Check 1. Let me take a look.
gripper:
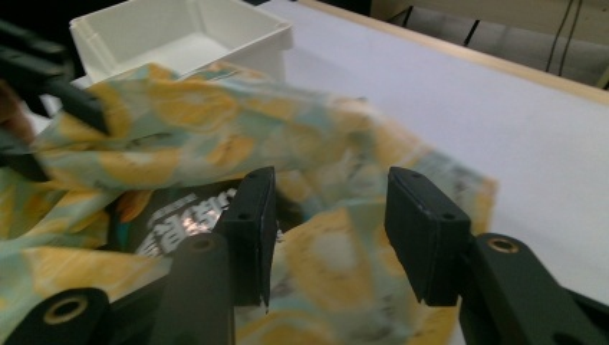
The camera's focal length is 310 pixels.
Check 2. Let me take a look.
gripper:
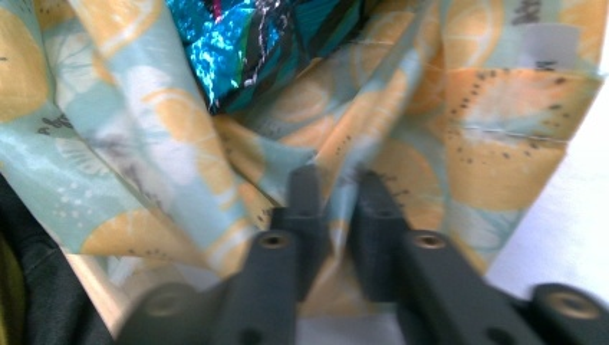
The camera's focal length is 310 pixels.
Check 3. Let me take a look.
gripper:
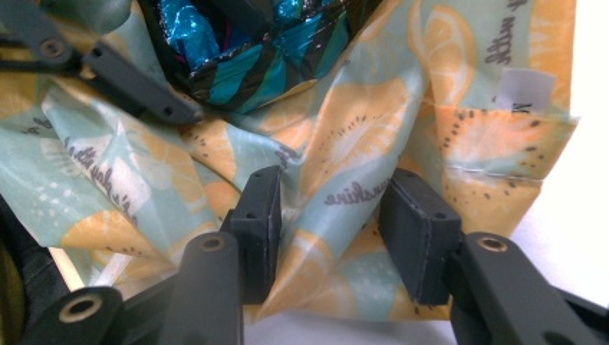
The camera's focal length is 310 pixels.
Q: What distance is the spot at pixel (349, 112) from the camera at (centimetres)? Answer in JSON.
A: {"estimate_cm": 11.0}
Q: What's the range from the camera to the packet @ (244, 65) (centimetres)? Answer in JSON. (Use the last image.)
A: {"estimate_cm": 12.7}
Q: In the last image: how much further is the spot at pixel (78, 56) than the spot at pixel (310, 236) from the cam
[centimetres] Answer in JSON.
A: {"estimate_cm": 2.4}
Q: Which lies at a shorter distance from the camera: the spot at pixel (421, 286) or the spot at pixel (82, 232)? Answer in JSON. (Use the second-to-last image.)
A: {"estimate": "spot at pixel (421, 286)"}
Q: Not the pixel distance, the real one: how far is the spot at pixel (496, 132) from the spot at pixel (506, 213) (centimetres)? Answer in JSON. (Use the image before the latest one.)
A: {"estimate_cm": 2.2}
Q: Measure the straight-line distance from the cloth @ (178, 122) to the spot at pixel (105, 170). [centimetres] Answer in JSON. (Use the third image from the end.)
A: {"estimate_cm": 5.1}
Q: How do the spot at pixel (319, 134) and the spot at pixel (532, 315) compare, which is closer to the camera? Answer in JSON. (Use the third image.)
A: {"estimate": "spot at pixel (532, 315)"}
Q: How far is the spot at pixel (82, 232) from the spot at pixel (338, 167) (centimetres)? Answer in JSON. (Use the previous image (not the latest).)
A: {"estimate_cm": 8.2}
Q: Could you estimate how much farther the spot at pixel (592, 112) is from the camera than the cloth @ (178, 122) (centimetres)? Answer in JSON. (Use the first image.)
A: {"estimate_cm": 9.9}
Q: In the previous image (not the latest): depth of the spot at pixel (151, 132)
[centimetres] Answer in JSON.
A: {"estimate_cm": 9.6}
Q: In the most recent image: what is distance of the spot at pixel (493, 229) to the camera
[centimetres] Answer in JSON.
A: {"estimate_cm": 8.2}
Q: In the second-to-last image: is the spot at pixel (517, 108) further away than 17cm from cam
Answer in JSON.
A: {"estimate": false}
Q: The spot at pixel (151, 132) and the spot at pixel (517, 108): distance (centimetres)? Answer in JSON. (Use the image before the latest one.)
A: {"estimate_cm": 10.2}
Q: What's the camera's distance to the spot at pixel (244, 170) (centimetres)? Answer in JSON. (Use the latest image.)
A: {"estimate_cm": 11.9}
